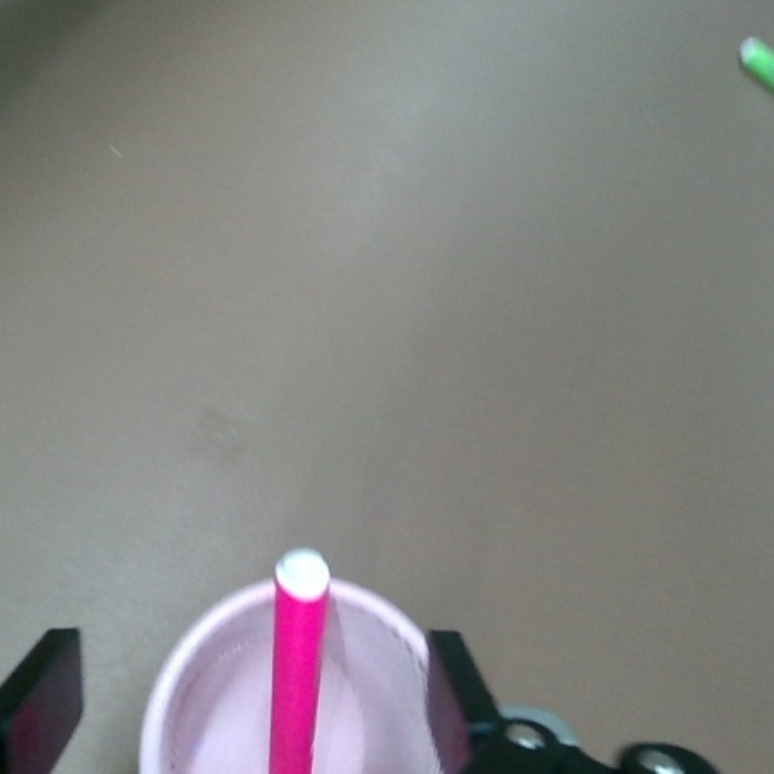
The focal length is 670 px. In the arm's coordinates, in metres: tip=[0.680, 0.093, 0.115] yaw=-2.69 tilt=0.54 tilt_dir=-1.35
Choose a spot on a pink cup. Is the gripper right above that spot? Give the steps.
Pink cup: pixel (165, 720)
Going straight down, the gripper lands at: (242, 668)
Gap right in the picture ≈ -0.024 m
Gap up in the picture ≈ -0.016 m
Picture right, in the arm's axes = (cos(yaw), sin(yaw)) = (cos(-2.69), sin(-2.69)) = (-0.900, -0.436)
Picture up, in the arm's axes = (-sin(yaw), cos(yaw)) = (0.436, -0.900)
Move = gap right * picture right + gap up * picture up = -0.024 * (-0.900, -0.436) + (-0.016) * (0.436, -0.900) = (0.015, 0.025) m
New position = tip + move = (0.680, 0.093) + (0.015, 0.025) = (0.695, 0.118) m
Distance to move = sqrt(0.015^2 + 0.025^2) = 0.029 m
Lined up (within 0.02 m)? 0.029 >= 0.02, so no
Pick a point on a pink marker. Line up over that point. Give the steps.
Pink marker: pixel (297, 675)
Going straight down, the gripper lands at: (242, 668)
Gap right in the picture ≈ 0.012 m
Gap up in the picture ≈ -0.005 m
Picture right, in the arm's axes = (cos(yaw), sin(yaw)) = (cos(-2.69), sin(-2.69)) = (-0.900, -0.436)
Picture up, in the arm's axes = (-sin(yaw), cos(yaw)) = (0.436, -0.900)
Move = gap right * picture right + gap up * picture up = 0.012 * (-0.900, -0.436) + (-0.005) * (0.436, -0.900) = (-0.013, -0.001) m
New position = tip + move = (0.680, 0.093) + (-0.013, -0.001) = (0.667, 0.092) m
Distance to move = sqrt((-0.013)^2 + (-0.001)^2) = 0.013 m
Lined up already (within 0.02 m)? 0.013 < 0.02, so yes
